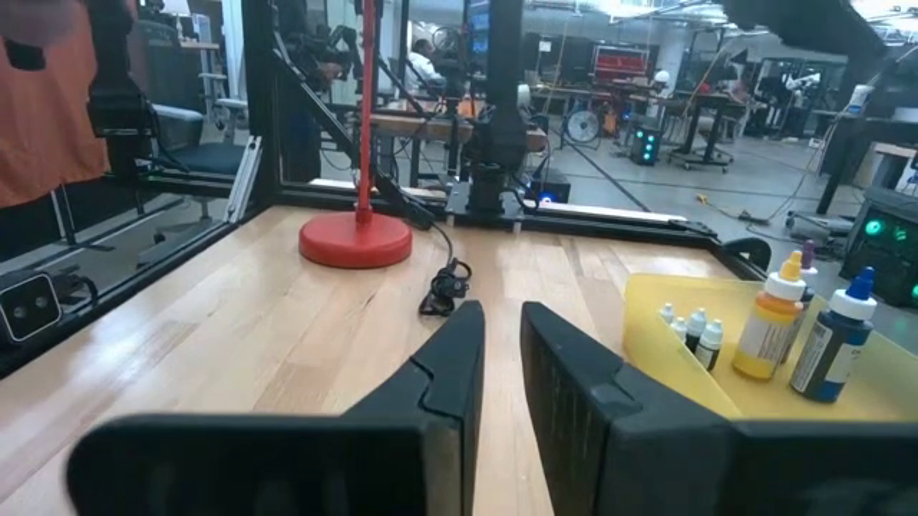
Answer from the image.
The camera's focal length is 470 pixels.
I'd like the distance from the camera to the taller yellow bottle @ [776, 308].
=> approximately 39.8 centimetres
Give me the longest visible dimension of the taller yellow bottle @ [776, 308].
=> approximately 11.6 centimetres
